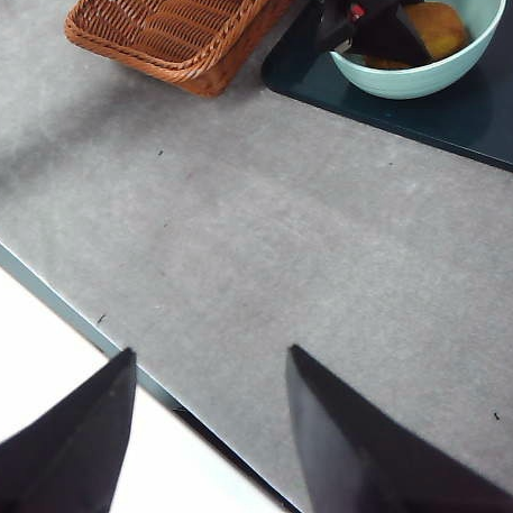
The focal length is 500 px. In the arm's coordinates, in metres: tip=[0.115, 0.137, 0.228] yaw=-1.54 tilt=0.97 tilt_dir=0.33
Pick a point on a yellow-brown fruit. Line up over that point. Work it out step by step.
Yellow-brown fruit: at (436, 25)
Spot straight below the gripper: (352, 470)
Offset right in the image ≈ 0.103 m
Offset up in the image ≈ 0.268 m
Image right, in the arm's axes = (cos(yaw), sin(yaw)) = (cos(-1.54), sin(-1.54)) = (0.031, -1.000)
Image up, in the arm's axes = (-sin(yaw), cos(yaw)) = (1.000, 0.031)
Move = offset right * image right + offset up * image up = 0.103 * (0.031, -1.000) + 0.268 * (1.000, 0.031) = (0.271, -0.095) m
Target = tip + move = (0.115, 0.137) + (0.271, -0.095) = (0.386, 0.042) m
Length of the move = sqrt(0.271^2 + (-0.095)^2) = 0.287 m
Lined up to begin with (within 0.02 m)? 0.287 >= 0.02, so no
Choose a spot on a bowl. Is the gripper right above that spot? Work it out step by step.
Bowl: at (424, 75)
Spot straight below the gripper: (352, 470)
Offset right in the image ≈ 0.087 m
Offset up in the image ≈ 0.224 m
Image right, in the arm's axes = (cos(yaw), sin(yaw)) = (cos(-1.54), sin(-1.54)) = (0.031, -1.000)
Image up, in the arm's axes = (-sin(yaw), cos(yaw)) = (1.000, 0.031)
Move = offset right * image right + offset up * image up = 0.087 * (0.031, -1.000) + 0.224 * (1.000, 0.031) = (0.227, -0.080) m
Target = tip + move = (0.115, 0.137) + (0.227, -0.080) = (0.342, 0.057) m
Length of the move = sqrt(0.227^2 + (-0.080)^2) = 0.241 m
Lined up (within 0.02 m)? 0.241 >= 0.02, so no
